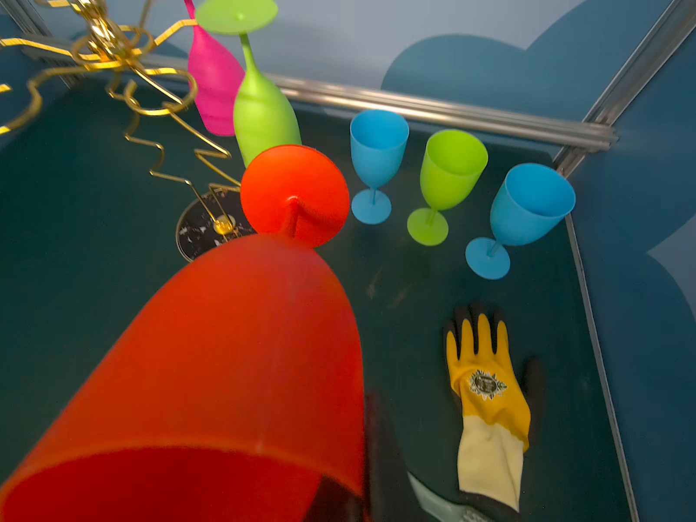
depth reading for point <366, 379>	41 cm
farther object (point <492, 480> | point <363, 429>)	Point <492, 480>
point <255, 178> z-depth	16 cm
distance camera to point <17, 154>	60 cm
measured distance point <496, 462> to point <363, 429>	36 cm
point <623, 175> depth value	48 cm
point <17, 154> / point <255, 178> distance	78 cm
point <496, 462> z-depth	34 cm
